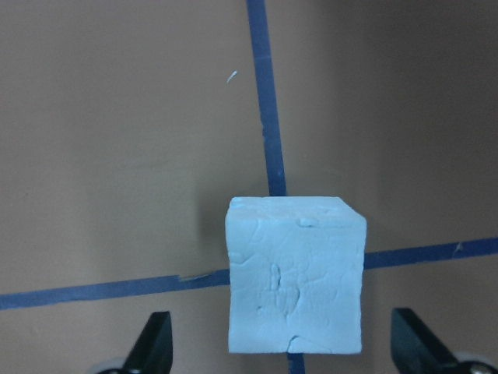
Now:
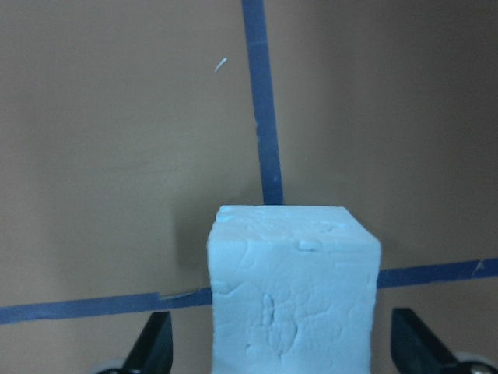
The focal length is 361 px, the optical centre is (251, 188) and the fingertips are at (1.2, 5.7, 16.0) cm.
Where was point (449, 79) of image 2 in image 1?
[430, 84]
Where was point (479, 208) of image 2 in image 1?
[457, 196]
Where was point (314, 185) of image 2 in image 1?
[313, 178]
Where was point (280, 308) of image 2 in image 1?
[285, 275]
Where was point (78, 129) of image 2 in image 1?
[110, 133]
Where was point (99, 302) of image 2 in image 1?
[127, 284]
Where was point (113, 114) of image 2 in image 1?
[140, 120]
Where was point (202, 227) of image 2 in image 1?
[216, 217]
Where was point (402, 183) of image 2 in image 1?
[389, 176]
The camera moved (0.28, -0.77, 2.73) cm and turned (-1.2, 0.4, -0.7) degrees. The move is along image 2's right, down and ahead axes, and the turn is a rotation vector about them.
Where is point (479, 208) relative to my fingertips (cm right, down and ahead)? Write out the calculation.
In image 1: (457, 196)
Lens distortion: small
Corrected for the turn = (457, 196) rotated by (1.2, -0.4, 0.7) degrees = (454, 191)
Parallax in x = 454 − 479 = -25 px
Pixels from centre = 454 − 251 = 203 px
Depth = (focal length × move right − pixels from centre × move ahead) / parallax = (361 × 0.28 − 203 × 2.73) / (-25) = (101.08 − 554.19) / (-25) = -453.11 / (-25) = 18.1 cm
Right of the camera = (x − centre x) × depth / focal length = (479 − 251) × 18.1 / 361 = 11.4 cm
Down from the camera = (y − centre y) × depth / focal length = (208 − 188) × 18.1 / 361 = 1.0 cm
From the fingertips = (right, down, depth) − fingertips = (11.4, 1.0, 18.1) − (1.2, 5.7, 16.0) = (10.2, -4.7, 2.1) cm
Would closing now pinch that exact spot? no
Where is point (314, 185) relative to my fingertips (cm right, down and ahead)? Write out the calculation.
In image 1: (313, 178)
Lens distortion: small
Corrected for the turn = (313, 178) rotated by (1.2, -0.4, 0.7) degrees = (311, 171)
Parallax in y = 171 − 185 = -14 px
Pixels from centre = 171 − 188 = -17 px
Depth = (focal length × move down − pixels from centre × move ahead) / parallax = (361 × (-0.77) − (-17) × 2.73) / (-14) = (-277.97 − (-46.41)) / (-14) = -231.56 / (-14) = 16.5 cm
Right of the camera = (x − centre x) × depth / focal length = (314 − 251) × 16.5 / 361 = 2.9 cm
Down from the camera = (y − centre y) × depth / focal length = (185 − 188) × 16.5 / 361 = -0.1 cm
From the fingertips = (right, down, depth) − fingertips = (2.9, -0.1, 16.5) − (1.2, 5.7, 16.0) = (1.7, -5.8, 0.5) cm
Would closing now pinch that exact spot? no
